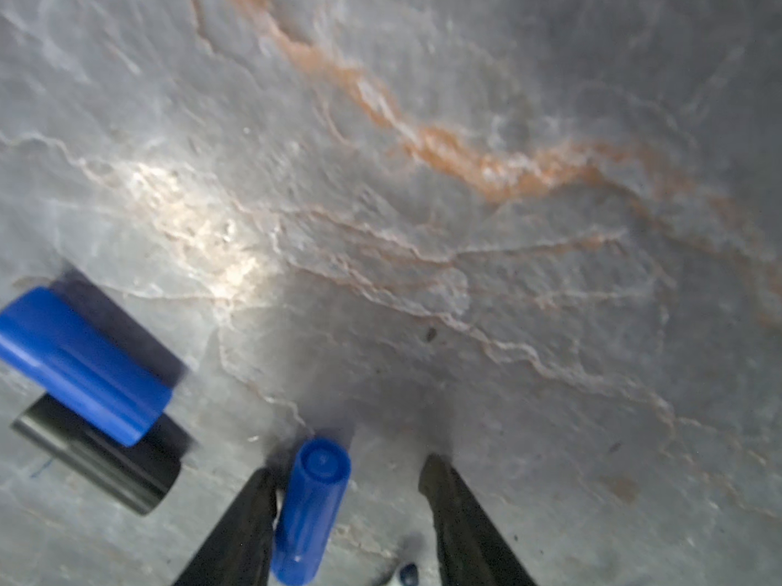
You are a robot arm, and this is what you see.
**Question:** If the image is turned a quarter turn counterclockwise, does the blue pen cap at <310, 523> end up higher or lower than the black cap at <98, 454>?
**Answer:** higher

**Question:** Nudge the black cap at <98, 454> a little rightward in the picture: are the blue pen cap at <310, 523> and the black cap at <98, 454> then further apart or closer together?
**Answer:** closer together

